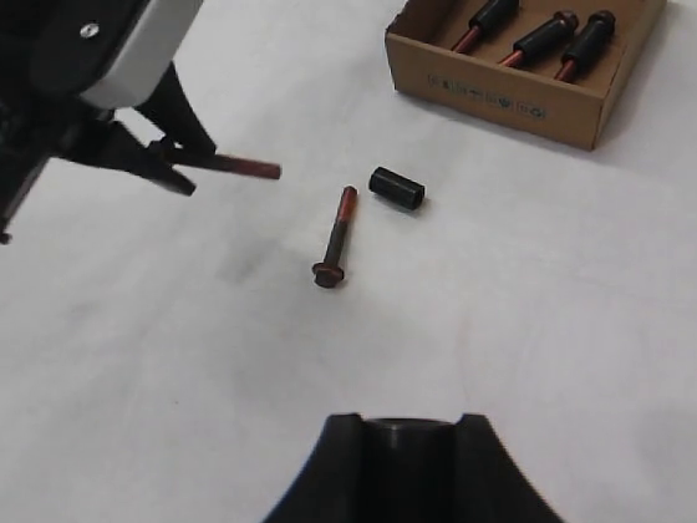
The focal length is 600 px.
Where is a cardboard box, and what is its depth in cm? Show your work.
Position in the image: (510, 101)
Opposite edges: (391, 75), (630, 75)
Size in pixels = 630 − 391 = 239 px
Physical size ≈ 15.3 cm
Depth = focal length × physical size ÷ size in pixels = 600 × 15.3 ÷ 239 = 38.4 cm
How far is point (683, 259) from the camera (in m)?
0.34
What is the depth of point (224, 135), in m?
0.43
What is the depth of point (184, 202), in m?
0.40
